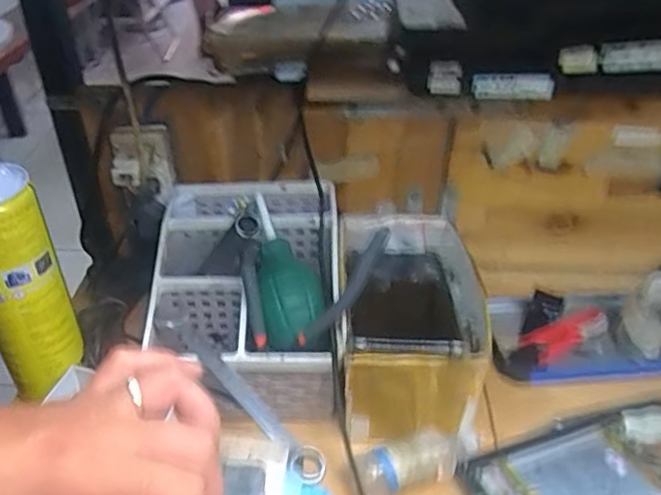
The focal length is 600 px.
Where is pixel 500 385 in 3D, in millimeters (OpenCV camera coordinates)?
(140, 116, 513)

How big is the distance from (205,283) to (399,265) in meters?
0.182

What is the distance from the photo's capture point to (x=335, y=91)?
1.640 feet

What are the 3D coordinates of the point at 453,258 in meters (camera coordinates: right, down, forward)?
(0.105, 0.010, 0.537)

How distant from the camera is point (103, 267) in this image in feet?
2.081

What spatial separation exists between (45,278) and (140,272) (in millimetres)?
198

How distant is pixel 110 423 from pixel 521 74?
1.200 feet

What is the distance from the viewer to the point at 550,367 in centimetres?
52.1

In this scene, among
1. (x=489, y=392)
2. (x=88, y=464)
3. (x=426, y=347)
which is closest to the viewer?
(x=88, y=464)

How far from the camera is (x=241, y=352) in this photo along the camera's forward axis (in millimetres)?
425

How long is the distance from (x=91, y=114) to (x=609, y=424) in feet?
1.642

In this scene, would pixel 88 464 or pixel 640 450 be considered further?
pixel 640 450

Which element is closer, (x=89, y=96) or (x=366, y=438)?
(x=366, y=438)

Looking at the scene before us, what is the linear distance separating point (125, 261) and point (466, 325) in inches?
14.13

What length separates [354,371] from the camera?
40.9cm

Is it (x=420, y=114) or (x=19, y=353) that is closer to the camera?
(x=19, y=353)

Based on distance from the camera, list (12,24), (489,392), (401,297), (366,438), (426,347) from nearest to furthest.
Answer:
(426,347), (366,438), (489,392), (401,297), (12,24)

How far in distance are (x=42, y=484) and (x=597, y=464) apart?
37.3cm

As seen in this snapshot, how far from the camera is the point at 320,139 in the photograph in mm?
567

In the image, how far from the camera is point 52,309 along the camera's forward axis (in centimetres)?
42.8

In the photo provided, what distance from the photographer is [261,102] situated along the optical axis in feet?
1.763

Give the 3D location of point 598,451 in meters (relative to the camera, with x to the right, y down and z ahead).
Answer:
(0.188, 0.146, 0.440)

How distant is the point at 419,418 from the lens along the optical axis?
0.440 meters
